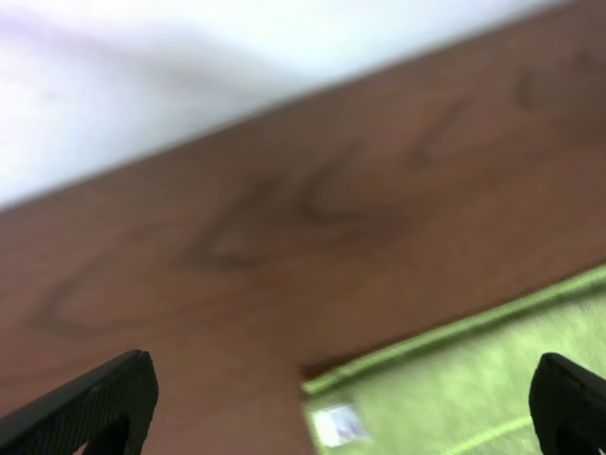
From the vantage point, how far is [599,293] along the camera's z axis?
0.286 meters

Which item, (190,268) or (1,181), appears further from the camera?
(1,181)

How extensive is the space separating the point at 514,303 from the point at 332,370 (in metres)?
0.145

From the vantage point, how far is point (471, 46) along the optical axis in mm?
400

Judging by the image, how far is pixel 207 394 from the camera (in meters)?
0.280

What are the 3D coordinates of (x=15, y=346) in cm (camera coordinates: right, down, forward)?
(-19.6, 8.2, 29.7)

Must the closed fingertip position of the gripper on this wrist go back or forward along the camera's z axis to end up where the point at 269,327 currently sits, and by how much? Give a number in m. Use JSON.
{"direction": "forward", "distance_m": 0.201}

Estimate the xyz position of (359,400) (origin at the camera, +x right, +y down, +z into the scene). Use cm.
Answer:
(3.6, 10.8, 25.5)

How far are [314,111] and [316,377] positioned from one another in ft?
0.739

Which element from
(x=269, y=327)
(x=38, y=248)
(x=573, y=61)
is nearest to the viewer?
(x=269, y=327)

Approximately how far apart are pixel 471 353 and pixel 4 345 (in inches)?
12.55

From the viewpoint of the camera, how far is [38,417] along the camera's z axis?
6.6 cm

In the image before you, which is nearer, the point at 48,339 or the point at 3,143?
the point at 48,339

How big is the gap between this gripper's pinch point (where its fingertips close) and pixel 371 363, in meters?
0.200

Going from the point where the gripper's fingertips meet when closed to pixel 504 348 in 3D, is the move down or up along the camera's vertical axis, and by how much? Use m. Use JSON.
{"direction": "down", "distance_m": 0.047}

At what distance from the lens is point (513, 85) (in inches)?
14.93

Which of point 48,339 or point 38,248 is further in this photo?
point 38,248

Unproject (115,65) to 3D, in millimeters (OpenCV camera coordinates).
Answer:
(-137, -119, 312)

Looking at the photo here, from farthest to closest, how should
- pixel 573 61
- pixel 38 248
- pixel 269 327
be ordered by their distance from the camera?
pixel 573 61, pixel 38 248, pixel 269 327

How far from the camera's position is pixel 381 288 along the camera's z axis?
0.304 metres

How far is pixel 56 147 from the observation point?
0.347 meters

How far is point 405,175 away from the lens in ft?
1.124

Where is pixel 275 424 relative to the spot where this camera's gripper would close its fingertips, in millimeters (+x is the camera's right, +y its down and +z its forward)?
(-25, 95, 176)

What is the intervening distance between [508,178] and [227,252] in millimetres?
242

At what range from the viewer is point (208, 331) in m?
0.297

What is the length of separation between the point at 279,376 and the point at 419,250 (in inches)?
5.50

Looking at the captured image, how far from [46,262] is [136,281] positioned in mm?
71
